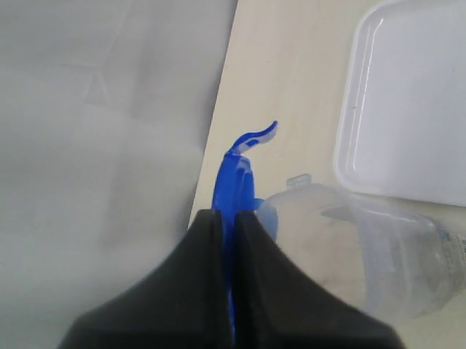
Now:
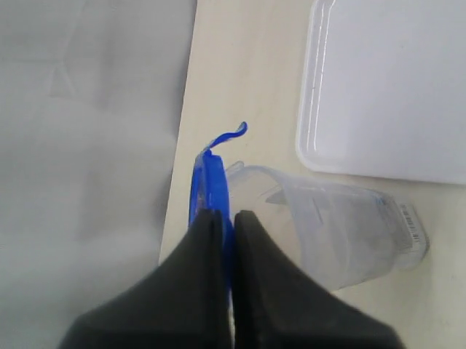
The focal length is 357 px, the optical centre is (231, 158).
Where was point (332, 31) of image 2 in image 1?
[377, 52]
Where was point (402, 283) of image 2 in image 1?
[448, 316]
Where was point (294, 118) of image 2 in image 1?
[332, 137]
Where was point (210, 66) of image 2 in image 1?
[243, 82]
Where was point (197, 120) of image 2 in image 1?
[227, 134]
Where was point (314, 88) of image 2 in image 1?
[355, 107]
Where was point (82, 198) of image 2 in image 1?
[108, 206]
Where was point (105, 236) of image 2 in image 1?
[127, 246]
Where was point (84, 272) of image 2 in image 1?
[103, 282]
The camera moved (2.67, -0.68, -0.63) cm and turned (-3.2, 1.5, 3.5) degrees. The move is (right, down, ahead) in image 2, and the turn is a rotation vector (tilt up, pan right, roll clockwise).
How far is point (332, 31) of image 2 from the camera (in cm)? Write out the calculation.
Same point in image 1: (377, 52)
Lens distortion: small
Corrected for the turn = (377, 52) rotated by (3.2, -1.5, -3.5) degrees = (361, 23)
Shift in x = 361 − 332 = 29 px
Pixels from centre = 361 − 231 = 130 px
Depth = (focal length × move right − pixels from centre × move ahead) ÷ shift = (357 × 2.67 − 130 × (-0.63)) ÷ 29 = (953.19 − (-81.9)) ÷ 29 = 1035.09 ÷ 29 = 35.7 cm
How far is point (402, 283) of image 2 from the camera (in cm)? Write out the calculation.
Same point in image 1: (448, 316)
Lens distortion: small
Corrected for the turn = (448, 316) rotated by (3.2, -1.5, -3.5) degrees = (439, 278)
Shift in x = 439 − 402 = 37 px
Pixels from centre = 439 − 231 = 208 px
Depth = (focal length × move right − pixels from centre × move ahead) ÷ shift = (357 × 2.67 − 208 × (-0.63)) ÷ 37 = (953.19 − (-131.04)) ÷ 37 = 1084.23 ÷ 37 = 29.3 cm
